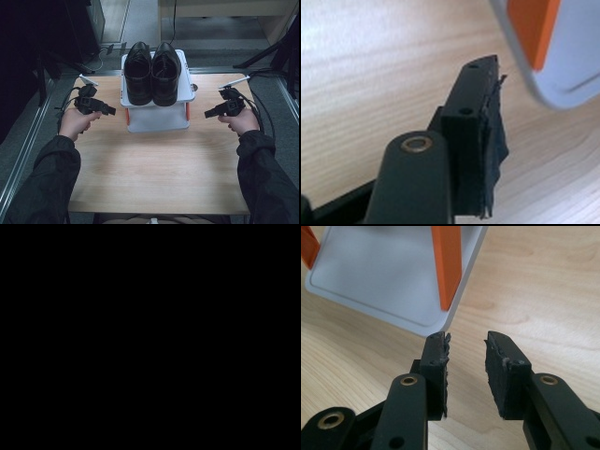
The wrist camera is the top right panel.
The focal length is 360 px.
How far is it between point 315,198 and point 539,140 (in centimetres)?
11.8

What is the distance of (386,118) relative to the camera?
0.191 m

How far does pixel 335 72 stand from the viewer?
0.185 meters

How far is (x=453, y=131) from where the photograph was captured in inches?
3.18

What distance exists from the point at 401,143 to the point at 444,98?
0.393 feet

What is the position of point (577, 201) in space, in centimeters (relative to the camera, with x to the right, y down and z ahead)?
(7.8, 5.6, 21.8)

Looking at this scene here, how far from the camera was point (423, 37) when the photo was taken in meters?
0.194

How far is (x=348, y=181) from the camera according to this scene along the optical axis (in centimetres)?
18.7

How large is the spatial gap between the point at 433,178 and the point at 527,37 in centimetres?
13.4

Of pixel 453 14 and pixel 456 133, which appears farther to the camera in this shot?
pixel 453 14

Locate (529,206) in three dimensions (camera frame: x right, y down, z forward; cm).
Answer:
(4.6, 5.5, 21.0)

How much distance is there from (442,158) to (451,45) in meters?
0.133

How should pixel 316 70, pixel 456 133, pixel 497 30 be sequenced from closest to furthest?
pixel 456 133 → pixel 316 70 → pixel 497 30

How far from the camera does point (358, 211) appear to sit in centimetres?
7.6

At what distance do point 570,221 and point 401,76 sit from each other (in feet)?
0.433

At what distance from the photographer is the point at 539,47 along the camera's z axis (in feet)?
0.588

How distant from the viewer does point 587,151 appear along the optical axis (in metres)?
0.220

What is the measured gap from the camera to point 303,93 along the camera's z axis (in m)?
0.182

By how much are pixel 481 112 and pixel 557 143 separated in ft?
0.477

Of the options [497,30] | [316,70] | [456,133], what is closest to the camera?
[456,133]

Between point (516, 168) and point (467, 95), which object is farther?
point (516, 168)

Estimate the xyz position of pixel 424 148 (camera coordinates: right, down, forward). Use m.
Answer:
(-0.005, 0.007, 0.076)
